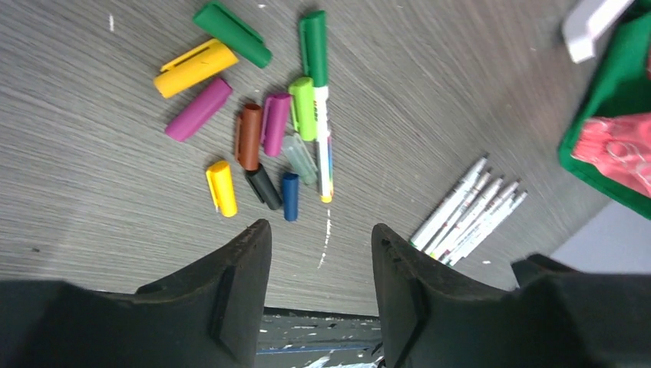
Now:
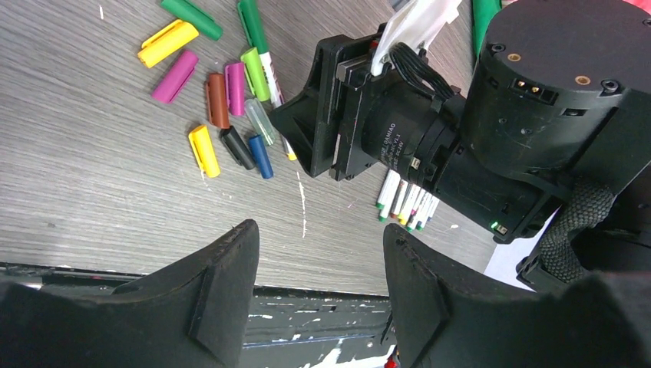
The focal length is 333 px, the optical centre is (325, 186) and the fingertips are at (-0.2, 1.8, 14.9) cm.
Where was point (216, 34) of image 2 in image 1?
[261, 59]
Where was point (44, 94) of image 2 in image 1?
[29, 119]
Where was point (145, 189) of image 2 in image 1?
[147, 220]
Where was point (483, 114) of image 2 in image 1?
out of view
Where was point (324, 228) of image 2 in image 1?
[344, 260]
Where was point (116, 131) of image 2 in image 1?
[118, 162]
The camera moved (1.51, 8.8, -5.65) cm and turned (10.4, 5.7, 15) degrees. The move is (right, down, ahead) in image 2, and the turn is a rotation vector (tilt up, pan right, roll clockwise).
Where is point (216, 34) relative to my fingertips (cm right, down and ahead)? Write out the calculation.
Match in image 1: (261, 59)
Lens distortion: small
With the camera's turn undone = (261, 59) rotated by (-10.4, -5.7, -15) degrees = (207, 146)
Parallax in y = 146 - 34 = 112 px
Pixels from centre = 146 - 186 = -40 px
Depth = (focal length × move down - pixels from centre × move ahead) / parallax = (333 × 8.8 - (-40) × (-5.65)) / 112 = (2930.4 - 226) / 112 = 2704.4 / 112 = 24.1 cm
Right of the camera = (x - centre x) × depth / focal length = (216 - 325) × 24.1 / 333 = -7.9 cm
Down from the camera = (y - centre y) × depth / focal length = (34 - 186) × 24.1 / 333 = -11.0 cm
From the fingertips = (right, down, depth) - fingertips = (-7.9, -11.0, 24.1) - (-0.2, 1.8, 14.9) = (-7.7, -12.8, 9.2) cm
Would the fingertips close on that exact spot? no
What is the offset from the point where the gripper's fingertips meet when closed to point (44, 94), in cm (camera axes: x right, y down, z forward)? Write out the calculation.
Match in image 1: (29, 119)
Lens distortion: small
With the camera's turn undone = (29, 119) rotated by (-10.4, -5.7, -15) degrees = (-37, 267)
Parallax in y = 267 - 94 = 173 px
Pixels from centre = 267 - 186 = 81 px
Depth = (focal length × move down - pixels from centre × move ahead) / parallax = (333 × 8.8 - 81 × (-5.65)) / 173 = (2930.4 - (-457.65)) / 173 = 3388.05 / 173 = 19.6 cm
Right of the camera ≈ -16.8 cm
Down from the camera ≈ -5.5 cm
From the fingertips = (right, down, depth) - fingertips = (-16.8, -5.5, 19.6) - (-0.2, 1.8, 14.9) = (-16.6, -7.3, 4.7) cm
Would the fingertips close on that exact spot? no
